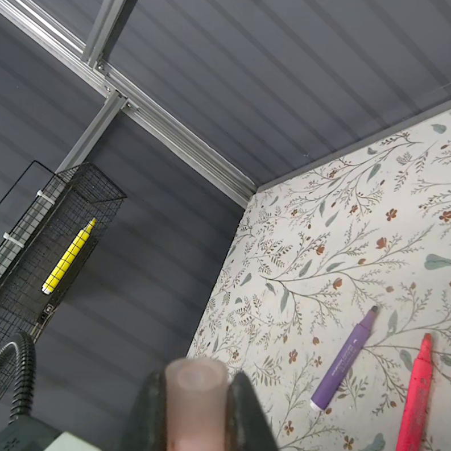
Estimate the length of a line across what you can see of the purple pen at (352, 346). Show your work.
Physical size ≈ 12.2 cm
Opposite edges: (315, 408), (377, 307)
Size in pixels = √((377 - 315)² + (408 - 307)²) = 119 px
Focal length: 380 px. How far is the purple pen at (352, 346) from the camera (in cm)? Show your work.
Distance from the camera = focal length × physical size / size in pixels = 380 × 12.2 / 119 = 39.0 cm
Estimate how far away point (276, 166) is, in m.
0.85
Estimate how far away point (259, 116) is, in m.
0.76
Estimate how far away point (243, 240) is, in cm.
79.5
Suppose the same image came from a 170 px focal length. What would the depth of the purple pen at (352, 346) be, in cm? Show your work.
Distance from the camera = focal length × physical size / size in pixels = 170 × 12.2 / 119 = 17.4 cm
